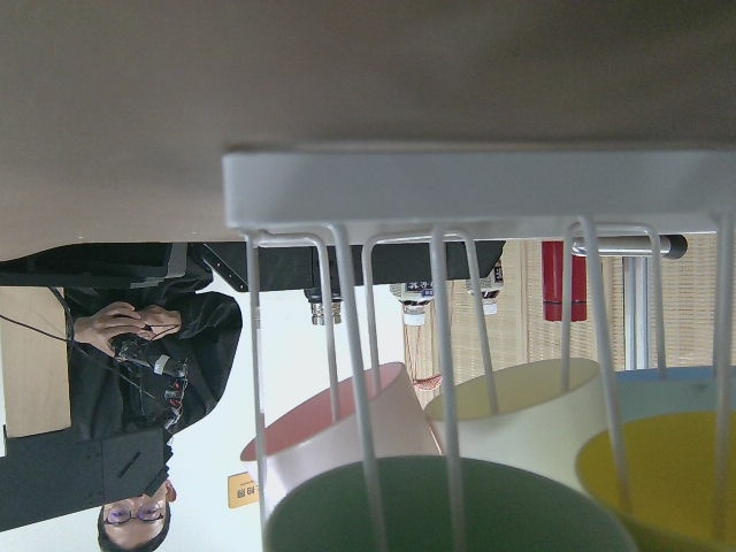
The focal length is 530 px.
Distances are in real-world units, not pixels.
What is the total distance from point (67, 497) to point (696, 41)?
1.093 m

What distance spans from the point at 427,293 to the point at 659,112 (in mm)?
643

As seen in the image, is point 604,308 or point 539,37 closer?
point 539,37

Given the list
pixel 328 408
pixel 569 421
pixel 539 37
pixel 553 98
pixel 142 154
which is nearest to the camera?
pixel 539 37

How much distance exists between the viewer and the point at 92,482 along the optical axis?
0.938m

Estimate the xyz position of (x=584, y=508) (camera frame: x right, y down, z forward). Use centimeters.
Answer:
(5.0, 5.3, 12.3)

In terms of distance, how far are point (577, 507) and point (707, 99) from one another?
0.092 m

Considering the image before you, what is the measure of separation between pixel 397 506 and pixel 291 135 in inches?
3.96

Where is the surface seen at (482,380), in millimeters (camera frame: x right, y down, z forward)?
(56, 49, 262)

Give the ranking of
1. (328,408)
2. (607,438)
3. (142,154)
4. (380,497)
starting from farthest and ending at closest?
(328,408), (607,438), (380,497), (142,154)

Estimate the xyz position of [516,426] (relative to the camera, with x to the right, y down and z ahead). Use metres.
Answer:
(0.054, 0.053, 0.195)

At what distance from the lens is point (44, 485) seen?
89.3 cm

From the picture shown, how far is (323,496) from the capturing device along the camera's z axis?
0.138 metres

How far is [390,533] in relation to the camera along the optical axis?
0.142 metres

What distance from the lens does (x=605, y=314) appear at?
143 millimetres

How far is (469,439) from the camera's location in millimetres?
203

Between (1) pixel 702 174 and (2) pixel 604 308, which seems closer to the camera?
(1) pixel 702 174

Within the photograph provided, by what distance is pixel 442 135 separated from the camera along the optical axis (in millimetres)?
102

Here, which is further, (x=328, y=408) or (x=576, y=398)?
(x=328, y=408)

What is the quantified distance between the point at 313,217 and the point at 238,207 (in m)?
0.014

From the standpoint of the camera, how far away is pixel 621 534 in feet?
0.376

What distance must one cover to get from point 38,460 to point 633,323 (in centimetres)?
100.1

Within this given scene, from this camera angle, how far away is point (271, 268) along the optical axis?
19.71 inches
